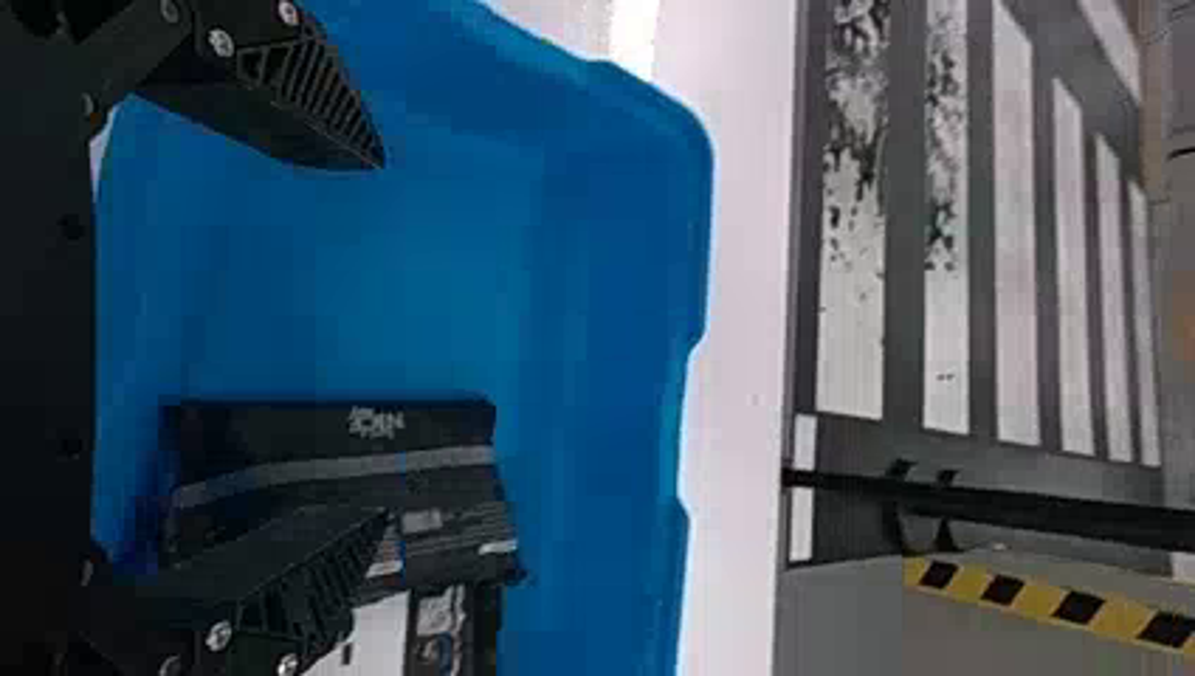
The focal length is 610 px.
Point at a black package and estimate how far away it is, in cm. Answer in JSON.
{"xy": [274, 457], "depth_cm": 23.2}
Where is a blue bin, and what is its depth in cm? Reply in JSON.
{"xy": [483, 271], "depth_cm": 31.8}
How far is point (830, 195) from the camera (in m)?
1.978
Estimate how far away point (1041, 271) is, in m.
3.286
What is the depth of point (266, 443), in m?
0.232
